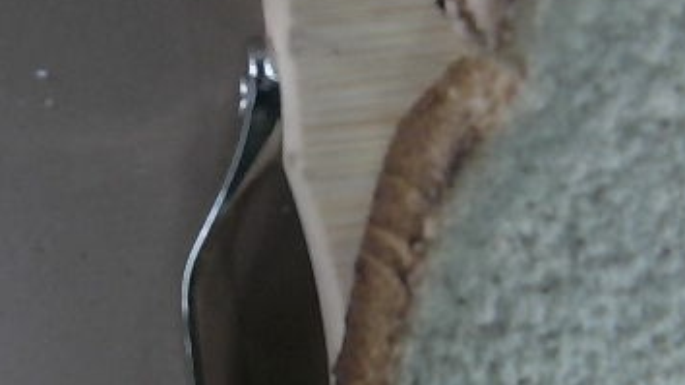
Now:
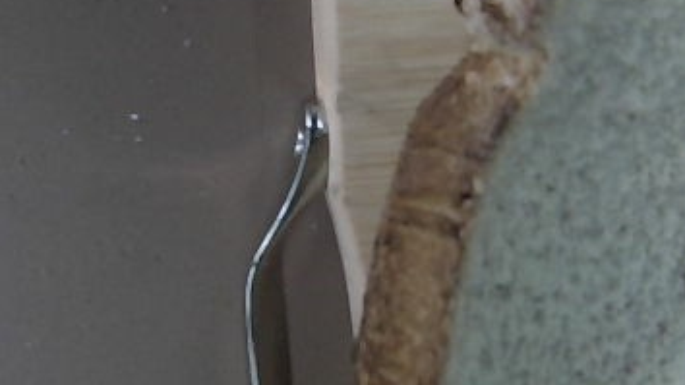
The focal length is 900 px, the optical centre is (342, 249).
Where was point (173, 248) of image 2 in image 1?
[96, 243]
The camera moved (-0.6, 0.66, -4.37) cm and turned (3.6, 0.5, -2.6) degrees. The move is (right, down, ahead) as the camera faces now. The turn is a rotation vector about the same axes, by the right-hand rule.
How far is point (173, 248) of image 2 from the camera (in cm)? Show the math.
In image 1: (96, 243)
Lens distortion: small
With the camera's turn undone = (96, 243) rotated by (-3.6, -0.5, 2.6) degrees = (86, 288)
Shift in x = 86 - 173 = -87 px
Pixels from centre = 86 - 342 = -256 px
Depth = (focal length × move right - pixels from centre × move ahead) / shift = (900 × (-0.6) - (-256) × (-4.37)) / (-87) = (-540 - 1118.72) / (-87) = -1658.72 / (-87) = 19.1 cm
